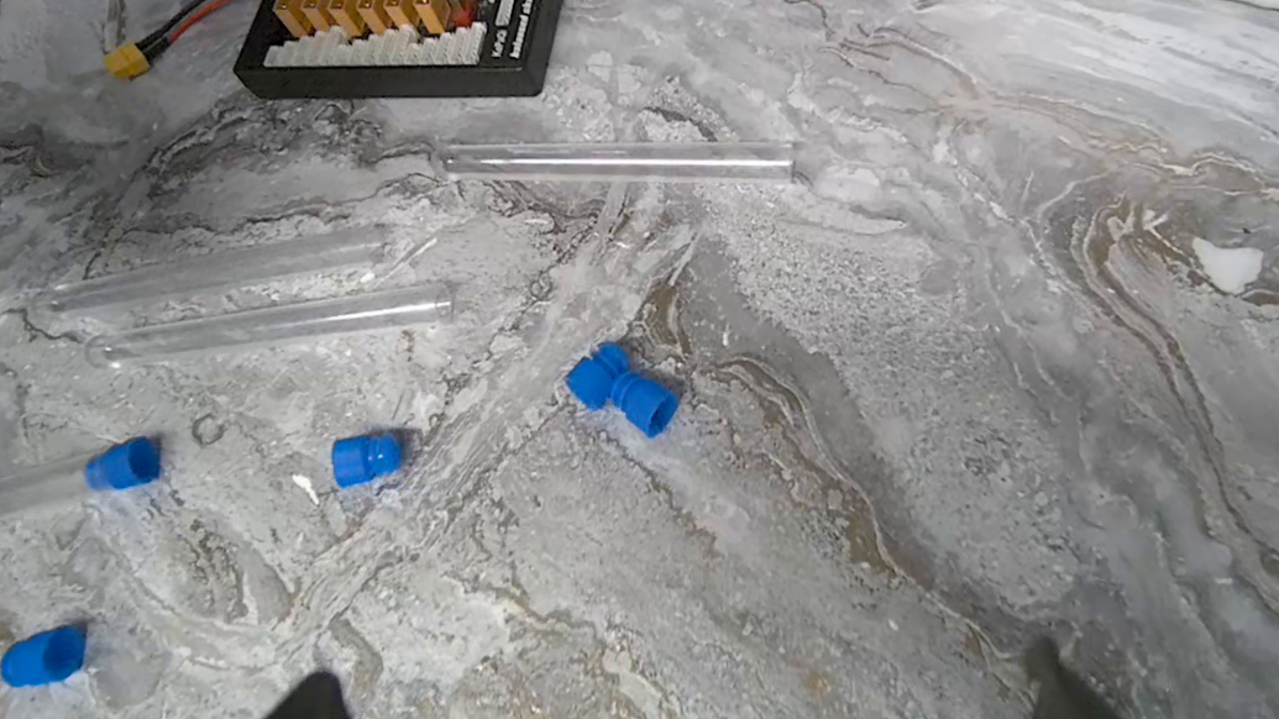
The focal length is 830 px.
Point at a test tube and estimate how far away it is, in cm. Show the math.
Pixel: (330, 250)
Endpoints: (39, 305), (385, 239)
Size in the image = √((385 − 39)² + (305 − 239)²) = 352 px
Actual size ≈ 15.5 cm
Depth = focal length × actual size / size in the image = 830 × 15.5 / 352 = 36.5 cm
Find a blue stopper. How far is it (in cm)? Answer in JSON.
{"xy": [50, 656], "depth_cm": 27.6}
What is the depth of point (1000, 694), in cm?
23.7
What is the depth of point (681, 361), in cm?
29.9
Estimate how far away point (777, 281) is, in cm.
30.7
